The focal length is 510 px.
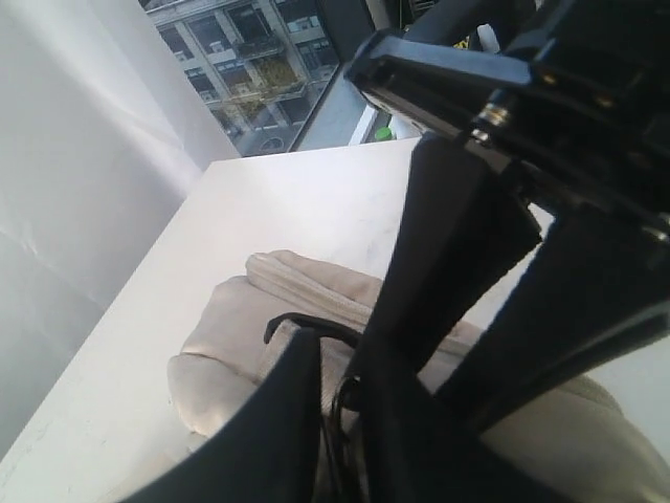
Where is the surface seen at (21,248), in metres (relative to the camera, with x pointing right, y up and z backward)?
(-0.405, -0.027, -0.676)

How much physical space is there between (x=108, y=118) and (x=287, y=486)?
2.838 feet

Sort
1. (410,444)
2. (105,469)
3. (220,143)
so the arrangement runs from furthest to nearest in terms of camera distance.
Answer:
1. (220,143)
2. (105,469)
3. (410,444)

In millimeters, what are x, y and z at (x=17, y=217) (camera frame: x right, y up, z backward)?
(-410, 14, -676)

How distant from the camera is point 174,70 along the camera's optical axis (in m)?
0.926

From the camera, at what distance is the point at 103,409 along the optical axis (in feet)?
1.923

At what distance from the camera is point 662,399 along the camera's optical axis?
0.347 metres

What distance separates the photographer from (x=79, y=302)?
743mm

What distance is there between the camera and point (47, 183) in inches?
28.45

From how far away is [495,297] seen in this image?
1.503 ft

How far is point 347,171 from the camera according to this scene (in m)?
0.720

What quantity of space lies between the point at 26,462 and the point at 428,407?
2.138 feet

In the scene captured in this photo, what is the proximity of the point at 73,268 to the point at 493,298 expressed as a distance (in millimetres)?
587

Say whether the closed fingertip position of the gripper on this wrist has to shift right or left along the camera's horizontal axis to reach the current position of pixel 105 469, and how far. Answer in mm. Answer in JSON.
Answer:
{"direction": "left", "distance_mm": 228}

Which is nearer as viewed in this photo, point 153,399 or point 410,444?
point 410,444

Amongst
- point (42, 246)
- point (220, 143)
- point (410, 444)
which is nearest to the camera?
point (410, 444)

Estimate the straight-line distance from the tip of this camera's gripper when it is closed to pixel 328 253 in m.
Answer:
0.490

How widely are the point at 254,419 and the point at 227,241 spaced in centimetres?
66.1

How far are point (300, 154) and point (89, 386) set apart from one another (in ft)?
1.431

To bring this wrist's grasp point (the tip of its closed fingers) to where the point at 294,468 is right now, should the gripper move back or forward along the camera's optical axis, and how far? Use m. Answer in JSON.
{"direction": "back", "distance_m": 0.052}

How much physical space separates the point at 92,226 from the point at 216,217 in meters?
0.183

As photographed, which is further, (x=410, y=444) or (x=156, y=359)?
(x=156, y=359)

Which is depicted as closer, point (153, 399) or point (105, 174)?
point (153, 399)

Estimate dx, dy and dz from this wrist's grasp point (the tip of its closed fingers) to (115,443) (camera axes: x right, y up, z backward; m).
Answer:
(-0.226, -0.190, -0.418)

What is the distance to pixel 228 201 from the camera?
2.672 feet

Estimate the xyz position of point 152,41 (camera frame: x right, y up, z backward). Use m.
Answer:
(-0.308, 0.317, -0.883)

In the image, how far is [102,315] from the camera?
773 millimetres
